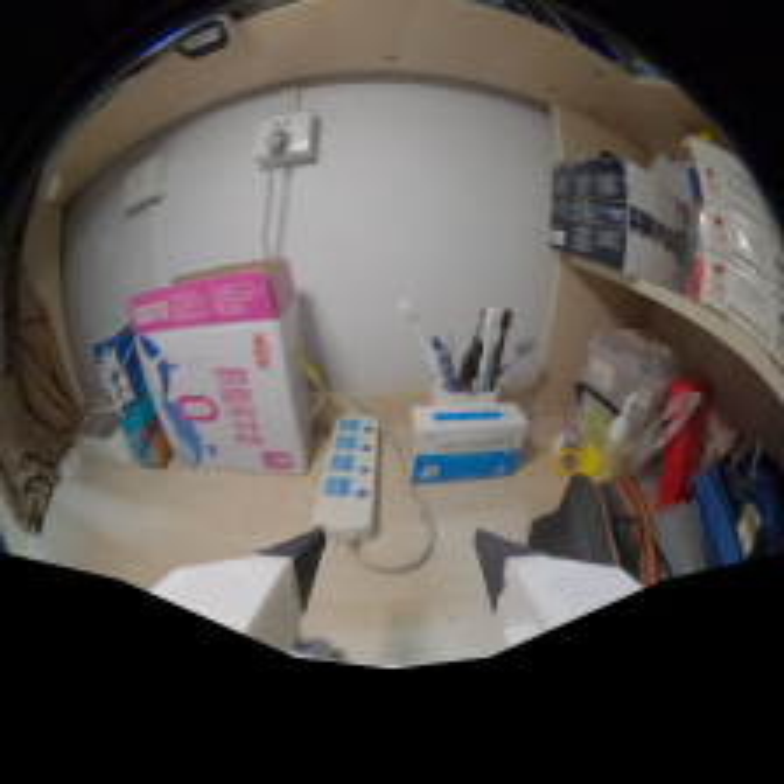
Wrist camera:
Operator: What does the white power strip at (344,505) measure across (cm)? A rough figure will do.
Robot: 7cm
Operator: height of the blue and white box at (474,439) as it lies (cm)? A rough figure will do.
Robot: 10cm
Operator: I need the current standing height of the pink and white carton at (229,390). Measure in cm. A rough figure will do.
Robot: 27cm
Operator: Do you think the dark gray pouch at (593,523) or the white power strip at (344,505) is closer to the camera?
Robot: the dark gray pouch
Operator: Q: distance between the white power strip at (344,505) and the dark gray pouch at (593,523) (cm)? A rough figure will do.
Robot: 26cm
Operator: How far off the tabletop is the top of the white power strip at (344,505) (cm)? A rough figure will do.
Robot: 3cm
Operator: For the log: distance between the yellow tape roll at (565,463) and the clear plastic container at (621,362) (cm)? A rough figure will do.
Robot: 17cm
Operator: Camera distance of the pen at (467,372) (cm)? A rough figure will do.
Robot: 38cm
